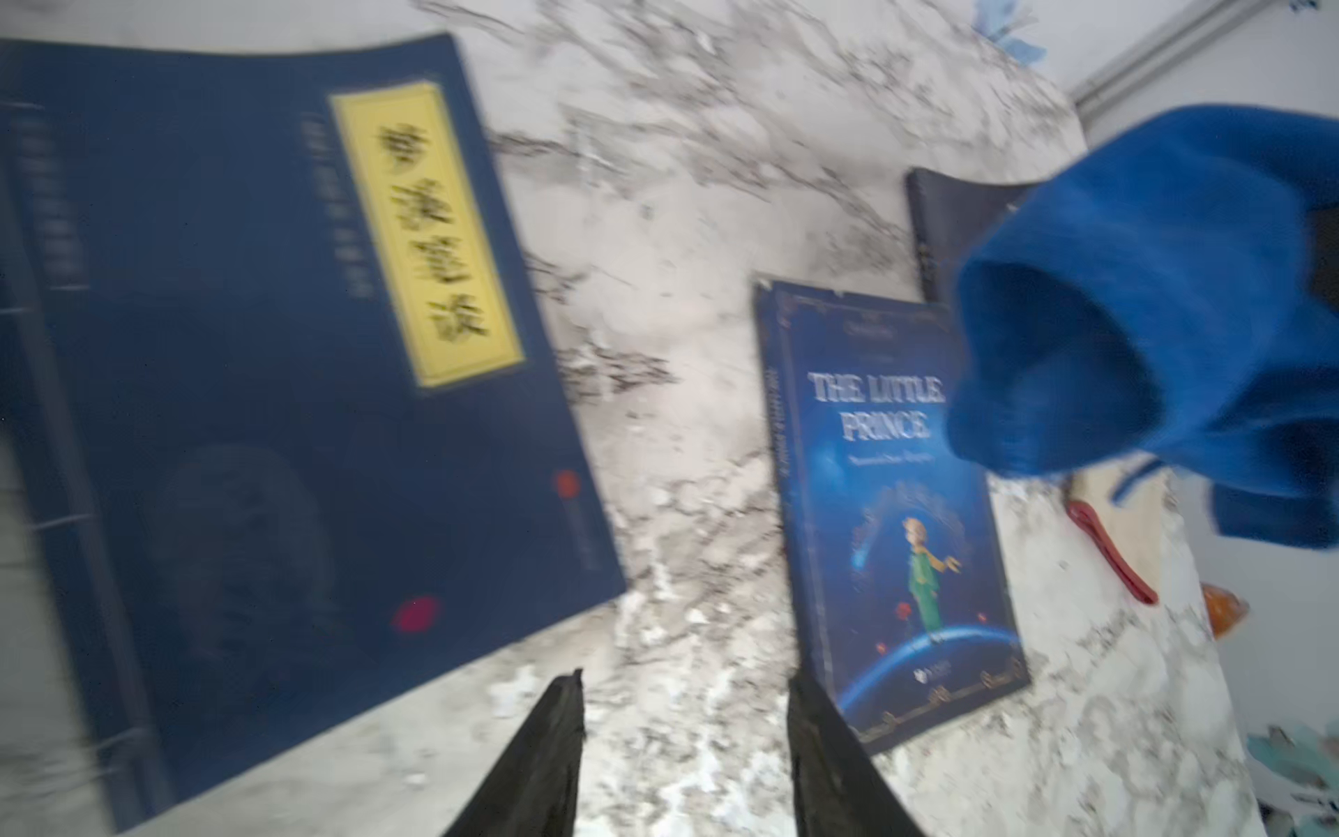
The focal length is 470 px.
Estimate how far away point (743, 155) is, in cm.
26.1
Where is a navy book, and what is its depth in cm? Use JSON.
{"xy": [314, 501], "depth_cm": 13.1}
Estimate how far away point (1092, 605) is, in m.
0.35
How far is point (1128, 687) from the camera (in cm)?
35.5
